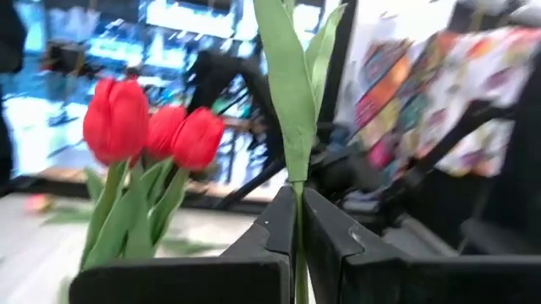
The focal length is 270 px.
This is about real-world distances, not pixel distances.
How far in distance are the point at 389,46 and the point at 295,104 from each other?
11.053 ft

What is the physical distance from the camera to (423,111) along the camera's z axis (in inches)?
96.93

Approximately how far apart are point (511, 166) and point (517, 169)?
0.157 ft

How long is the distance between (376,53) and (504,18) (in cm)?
125.4

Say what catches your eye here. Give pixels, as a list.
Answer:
- long green leaf (286, 93)
- thin green stem (301, 274)

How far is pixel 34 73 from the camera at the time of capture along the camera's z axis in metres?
3.33

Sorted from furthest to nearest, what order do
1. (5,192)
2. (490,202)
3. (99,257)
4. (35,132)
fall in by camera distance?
(35,132) → (490,202) → (5,192) → (99,257)

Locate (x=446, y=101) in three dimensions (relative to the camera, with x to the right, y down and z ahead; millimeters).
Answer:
(1430, -436, 2237)

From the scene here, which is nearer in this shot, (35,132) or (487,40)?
(487,40)

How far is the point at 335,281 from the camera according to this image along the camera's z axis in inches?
2.52

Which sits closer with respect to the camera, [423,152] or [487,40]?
[487,40]

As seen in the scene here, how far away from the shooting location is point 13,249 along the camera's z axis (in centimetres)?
46.9

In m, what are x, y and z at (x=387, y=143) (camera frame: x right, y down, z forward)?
(1.222, -0.114, 2.920)

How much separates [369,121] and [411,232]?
1.35 meters

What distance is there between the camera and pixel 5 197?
611 millimetres

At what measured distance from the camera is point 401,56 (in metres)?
2.80

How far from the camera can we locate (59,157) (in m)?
2.73

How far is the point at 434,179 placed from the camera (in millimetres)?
2381
